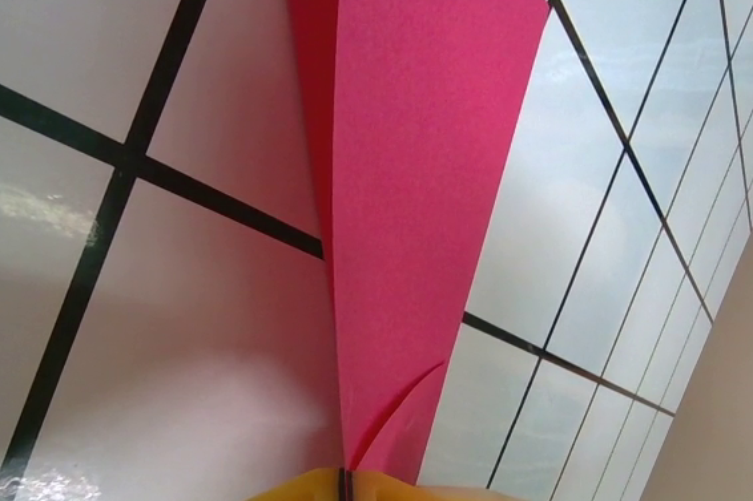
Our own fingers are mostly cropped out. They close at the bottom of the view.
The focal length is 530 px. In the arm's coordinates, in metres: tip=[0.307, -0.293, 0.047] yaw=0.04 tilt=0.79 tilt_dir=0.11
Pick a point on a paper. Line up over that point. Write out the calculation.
Paper: at (415, 69)
Going straight down, the gripper lands at: (228, 412)
Error right in the image ≈ 0.057 m
Error up in the image ≈ 0.071 m
Image right, in the arm's axes = (cos(yaw), sin(yaw)) = (cos(0.04), sin(0.04)) = (0.999, 0.040)
Image up, in the arm's axes = (-sin(yaw), cos(yaw)) = (-0.040, 0.999)
Move = error right × image right + error up × image up = 0.057 × (0.999, 0.040) + 0.071 × (-0.040, 0.999) = (0.054, 0.073) m
New position = tip + move = (0.307, -0.293) + (0.054, 0.073) = (0.361, -0.220) m
Distance to move = √(0.054² + 0.073²) = 0.091 m
Lined up to begin with (within 0.02 m)? 0.091 ≥ 0.02, so no
